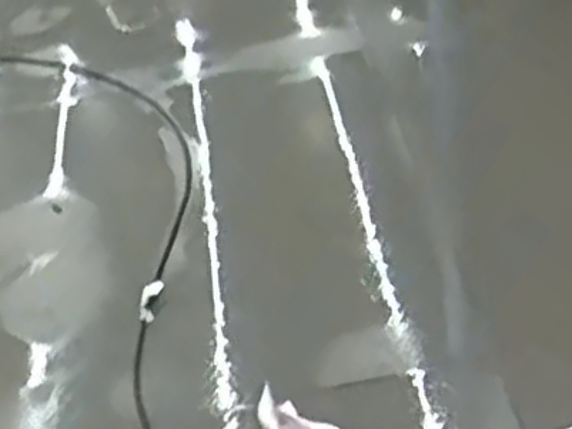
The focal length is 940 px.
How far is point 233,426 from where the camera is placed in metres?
1.04

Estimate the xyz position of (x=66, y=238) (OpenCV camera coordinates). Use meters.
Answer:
(-0.314, 0.038, 1.405)

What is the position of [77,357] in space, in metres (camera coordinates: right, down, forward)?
(-0.262, 0.182, 1.216)

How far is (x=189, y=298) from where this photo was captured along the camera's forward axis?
126.1 centimetres

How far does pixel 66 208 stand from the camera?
1.45 meters

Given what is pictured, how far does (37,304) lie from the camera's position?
1314 mm

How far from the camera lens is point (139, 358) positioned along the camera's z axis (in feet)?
3.89

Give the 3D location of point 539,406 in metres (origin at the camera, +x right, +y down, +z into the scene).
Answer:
(0.298, 0.226, 1.072)

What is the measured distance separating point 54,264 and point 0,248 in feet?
0.29

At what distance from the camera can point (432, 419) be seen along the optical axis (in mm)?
1004

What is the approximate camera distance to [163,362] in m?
1.17

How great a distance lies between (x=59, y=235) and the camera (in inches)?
55.50

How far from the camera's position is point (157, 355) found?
118.5cm
